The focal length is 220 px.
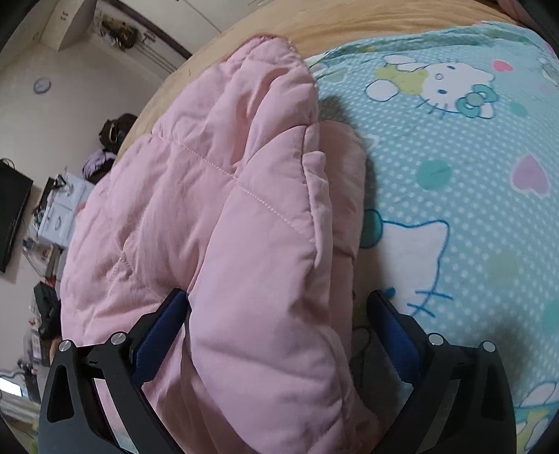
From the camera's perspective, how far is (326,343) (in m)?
0.066

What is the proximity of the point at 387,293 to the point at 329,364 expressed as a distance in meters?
0.055

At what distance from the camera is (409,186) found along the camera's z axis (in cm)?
11.2

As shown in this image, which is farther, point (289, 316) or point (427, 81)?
point (427, 81)

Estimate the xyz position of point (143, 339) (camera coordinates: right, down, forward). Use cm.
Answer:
(-5.3, 4.3, 6.5)

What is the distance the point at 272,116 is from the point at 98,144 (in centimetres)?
247.5

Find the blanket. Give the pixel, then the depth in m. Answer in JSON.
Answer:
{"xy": [460, 174], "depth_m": 0.095}

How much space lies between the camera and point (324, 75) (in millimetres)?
185

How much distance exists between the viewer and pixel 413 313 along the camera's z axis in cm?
8.9

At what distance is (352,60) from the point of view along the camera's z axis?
0.571 ft

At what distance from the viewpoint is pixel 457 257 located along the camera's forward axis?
0.084m

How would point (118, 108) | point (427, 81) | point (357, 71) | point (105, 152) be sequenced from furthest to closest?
point (118, 108), point (105, 152), point (357, 71), point (427, 81)

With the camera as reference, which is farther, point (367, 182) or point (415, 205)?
point (367, 182)

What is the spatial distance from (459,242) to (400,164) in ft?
0.196

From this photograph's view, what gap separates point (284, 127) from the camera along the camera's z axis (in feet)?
0.347

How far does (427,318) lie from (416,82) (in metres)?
0.175

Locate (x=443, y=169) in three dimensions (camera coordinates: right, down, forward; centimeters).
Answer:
(9.7, -3.4, 10.1)

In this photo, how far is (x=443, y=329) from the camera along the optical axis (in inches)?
3.00
